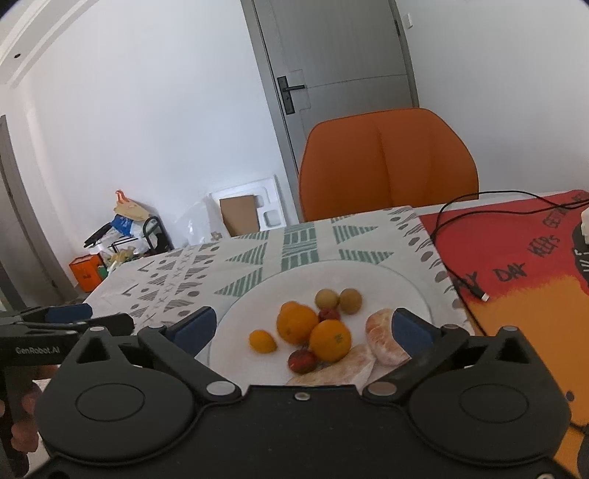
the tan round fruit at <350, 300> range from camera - 274 millimetres
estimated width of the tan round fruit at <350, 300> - 24 millimetres
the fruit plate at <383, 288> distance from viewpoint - 270 millimetres
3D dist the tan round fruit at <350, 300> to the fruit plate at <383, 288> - 36 millimetres
